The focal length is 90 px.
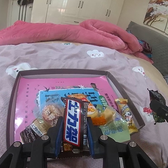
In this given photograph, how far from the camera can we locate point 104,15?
2180 mm

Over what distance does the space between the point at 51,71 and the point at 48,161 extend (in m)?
0.233

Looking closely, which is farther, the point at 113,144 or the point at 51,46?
the point at 51,46

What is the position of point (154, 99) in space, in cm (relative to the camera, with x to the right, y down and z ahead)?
(13.2, 2.3, 13.8)

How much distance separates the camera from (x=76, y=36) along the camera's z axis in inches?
25.99

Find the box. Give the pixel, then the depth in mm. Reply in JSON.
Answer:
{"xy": [110, 75], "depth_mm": 338}

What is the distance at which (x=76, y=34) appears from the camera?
652 millimetres

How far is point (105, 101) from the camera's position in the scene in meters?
0.265

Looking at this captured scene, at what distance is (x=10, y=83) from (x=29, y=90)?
0.195 ft

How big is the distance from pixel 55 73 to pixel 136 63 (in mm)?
522

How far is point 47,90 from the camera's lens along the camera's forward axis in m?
0.237

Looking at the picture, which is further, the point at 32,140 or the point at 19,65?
the point at 19,65

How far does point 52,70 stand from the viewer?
0.269 metres

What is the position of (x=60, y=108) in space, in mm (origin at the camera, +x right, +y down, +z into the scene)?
(-36, 37, 137)

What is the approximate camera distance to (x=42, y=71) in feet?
0.838

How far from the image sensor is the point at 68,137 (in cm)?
8.8

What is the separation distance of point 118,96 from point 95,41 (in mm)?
565

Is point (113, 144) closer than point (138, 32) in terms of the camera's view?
Yes
